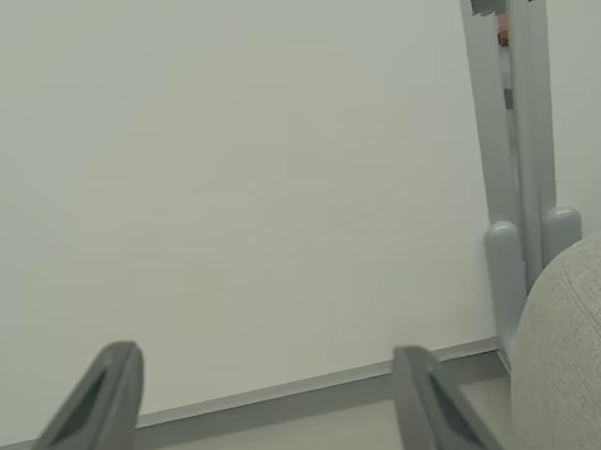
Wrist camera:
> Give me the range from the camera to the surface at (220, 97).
Approximately 666 mm.
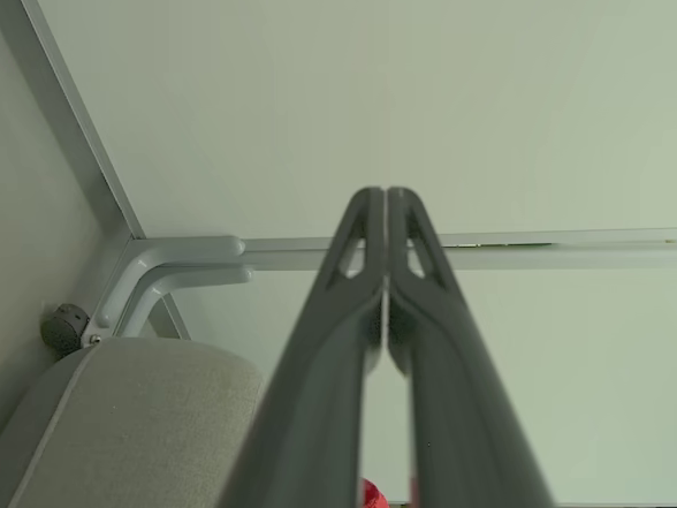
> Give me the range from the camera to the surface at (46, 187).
Approximately 763 mm.
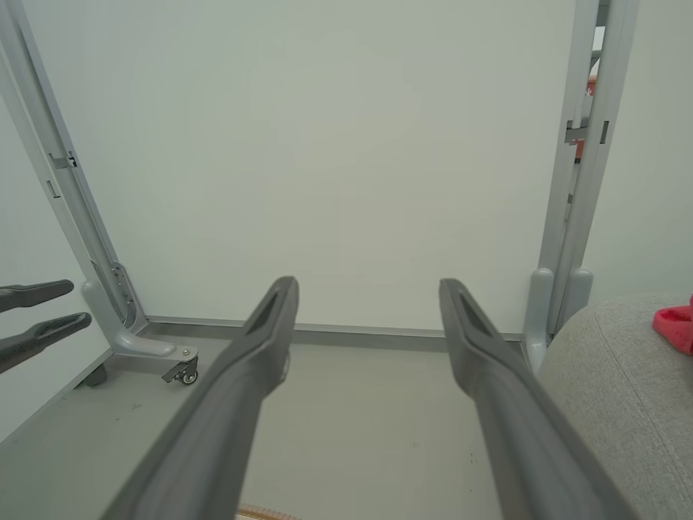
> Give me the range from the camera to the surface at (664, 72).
Approximately 463 mm.
